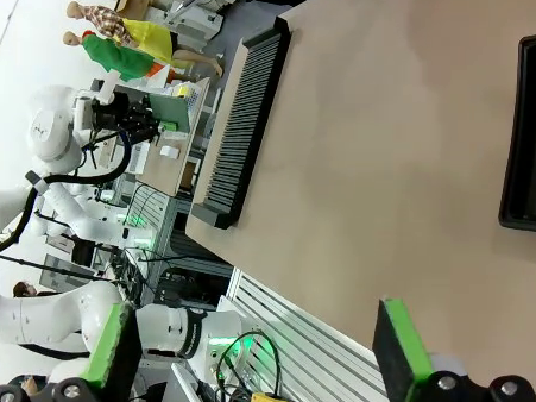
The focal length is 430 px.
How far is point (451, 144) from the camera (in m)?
0.451
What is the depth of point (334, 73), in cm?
71.3
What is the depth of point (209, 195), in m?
1.020
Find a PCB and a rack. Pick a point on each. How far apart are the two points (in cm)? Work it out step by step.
PCB: pixel (174, 111), depth ≈ 98.5 cm
Rack: pixel (241, 120), depth ≈ 97.0 cm
Difference in the image plane ≈ 16.2 cm
Depth difference = 98.5 - 97.0 = 1.5 cm
Straight-line distance = sqrt(difference in the image plane^2 + depth difference^2) = sqrt(16.2^2 + 1.5^2) = 16.3 cm
